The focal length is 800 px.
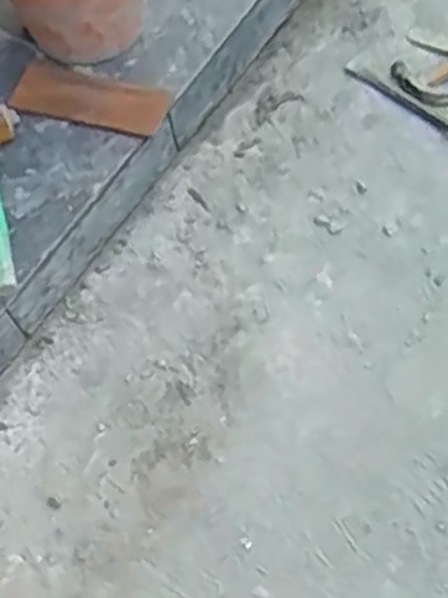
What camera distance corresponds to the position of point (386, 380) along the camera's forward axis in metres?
1.156

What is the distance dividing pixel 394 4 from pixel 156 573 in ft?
3.588

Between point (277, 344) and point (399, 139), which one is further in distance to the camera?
point (399, 139)

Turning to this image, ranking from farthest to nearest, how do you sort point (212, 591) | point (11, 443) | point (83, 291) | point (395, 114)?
point (395, 114) > point (83, 291) > point (11, 443) > point (212, 591)

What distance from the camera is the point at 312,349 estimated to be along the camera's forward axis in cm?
117.7

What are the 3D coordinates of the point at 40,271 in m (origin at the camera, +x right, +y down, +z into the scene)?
(-0.268, -0.038, 1.171)

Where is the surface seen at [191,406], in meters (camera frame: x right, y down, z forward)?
(-0.047, 0.155, 1.135)

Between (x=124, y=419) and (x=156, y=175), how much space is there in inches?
16.61

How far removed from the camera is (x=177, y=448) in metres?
1.106

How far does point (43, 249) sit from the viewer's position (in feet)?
3.832

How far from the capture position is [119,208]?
1.288m

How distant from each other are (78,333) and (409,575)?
23.31 inches

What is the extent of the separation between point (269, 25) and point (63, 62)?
36.5 cm

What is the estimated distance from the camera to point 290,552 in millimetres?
1044

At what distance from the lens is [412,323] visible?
1.208 meters

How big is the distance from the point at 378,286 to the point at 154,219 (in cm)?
37.1

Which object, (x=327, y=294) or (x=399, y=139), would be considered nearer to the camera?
(x=327, y=294)

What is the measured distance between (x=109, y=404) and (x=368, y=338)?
1.297 feet

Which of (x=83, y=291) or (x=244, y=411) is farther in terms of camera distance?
(x=83, y=291)

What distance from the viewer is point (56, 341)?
120.5 centimetres

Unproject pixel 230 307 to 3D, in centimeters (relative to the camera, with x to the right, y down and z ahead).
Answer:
(1.0, 1.4, 120.9)

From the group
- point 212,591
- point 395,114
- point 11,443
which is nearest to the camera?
point 212,591

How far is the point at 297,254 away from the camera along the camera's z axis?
49.56 inches
